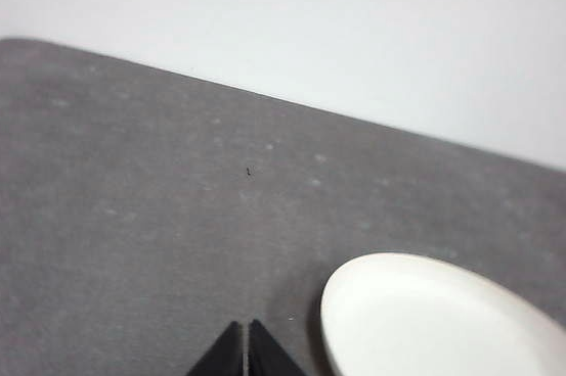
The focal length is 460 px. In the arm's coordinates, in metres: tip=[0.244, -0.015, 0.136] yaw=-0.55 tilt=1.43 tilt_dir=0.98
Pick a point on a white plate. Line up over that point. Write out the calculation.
White plate: pixel (444, 366)
Going straight down, the gripper lands: below the image
Error right in the image ≈ 0.166 m
Error up in the image ≈ 0.132 m
Image right, in the arm's axes = (cos(yaw), sin(yaw)) = (cos(-0.55), sin(-0.55)) = (0.853, -0.523)
Image up, in the arm's axes = (-sin(yaw), cos(yaw)) = (0.523, 0.853)
Move = error right × image right + error up × image up = 0.166 × (0.853, -0.523) + 0.132 × (0.523, 0.853) = (0.211, 0.026) m
New position = tip + move = (0.244, -0.015) + (0.211, 0.026) = (0.455, 0.011) m
Distance to move = √(0.211² + 0.026²) = 0.213 m
Lined up to begin with (within 0.02 m)? 0.213 ≥ 0.02, so no
